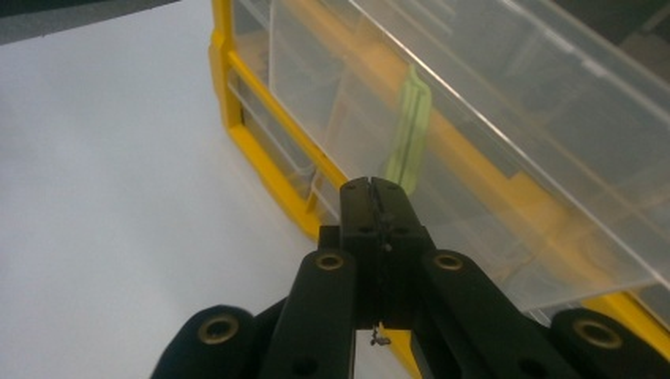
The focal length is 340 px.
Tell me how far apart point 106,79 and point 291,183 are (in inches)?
9.90

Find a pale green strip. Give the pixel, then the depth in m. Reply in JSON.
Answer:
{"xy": [410, 135], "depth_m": 0.153}

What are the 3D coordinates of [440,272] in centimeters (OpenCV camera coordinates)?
(2.2, 1.7, 7.1)

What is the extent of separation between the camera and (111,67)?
392 millimetres

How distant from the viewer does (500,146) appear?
12.7 cm

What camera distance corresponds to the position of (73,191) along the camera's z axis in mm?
317

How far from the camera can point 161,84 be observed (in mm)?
393

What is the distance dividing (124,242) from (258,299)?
0.130m

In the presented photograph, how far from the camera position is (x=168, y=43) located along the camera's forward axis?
424 mm

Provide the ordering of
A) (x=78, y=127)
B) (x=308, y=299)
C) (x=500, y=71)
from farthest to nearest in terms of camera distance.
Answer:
(x=78, y=127), (x=500, y=71), (x=308, y=299)

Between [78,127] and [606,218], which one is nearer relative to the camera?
[606,218]

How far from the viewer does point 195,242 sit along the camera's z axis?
316 millimetres

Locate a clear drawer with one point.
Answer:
(506, 125)

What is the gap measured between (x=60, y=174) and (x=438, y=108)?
35.3 centimetres

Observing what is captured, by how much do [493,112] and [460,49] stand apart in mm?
26

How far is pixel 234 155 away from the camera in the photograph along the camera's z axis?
1.204 feet

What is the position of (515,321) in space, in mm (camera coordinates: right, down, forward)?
(30, 22, 57)

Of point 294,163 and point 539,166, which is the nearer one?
point 539,166

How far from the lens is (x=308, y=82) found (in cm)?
19.6
